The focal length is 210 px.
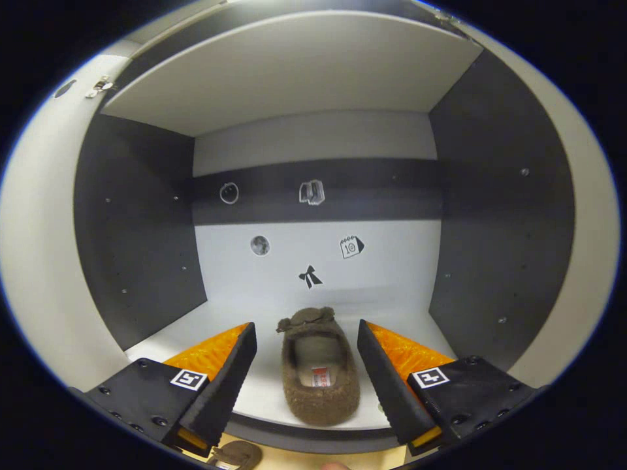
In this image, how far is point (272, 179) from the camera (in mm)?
385

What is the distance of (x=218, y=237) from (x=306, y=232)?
19.8 cm

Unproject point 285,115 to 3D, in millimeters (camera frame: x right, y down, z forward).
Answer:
(-53, -272, 352)

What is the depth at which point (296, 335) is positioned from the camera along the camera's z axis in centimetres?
23.4

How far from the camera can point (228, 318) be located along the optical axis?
14.38 inches

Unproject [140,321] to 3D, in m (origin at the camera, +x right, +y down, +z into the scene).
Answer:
(-0.285, 0.160, 0.225)

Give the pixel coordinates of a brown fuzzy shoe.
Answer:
[318, 372]

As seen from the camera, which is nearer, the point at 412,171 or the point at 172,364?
the point at 172,364

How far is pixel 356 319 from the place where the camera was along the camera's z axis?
35.9 cm

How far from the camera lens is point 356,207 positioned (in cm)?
36.4

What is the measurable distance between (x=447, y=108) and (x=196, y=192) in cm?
52.1

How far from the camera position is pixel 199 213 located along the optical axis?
42.0cm

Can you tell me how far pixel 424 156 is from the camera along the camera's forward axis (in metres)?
0.319

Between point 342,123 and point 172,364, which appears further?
point 342,123

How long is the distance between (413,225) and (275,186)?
0.269 m

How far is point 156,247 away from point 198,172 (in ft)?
0.714

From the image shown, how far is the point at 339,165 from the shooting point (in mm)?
359
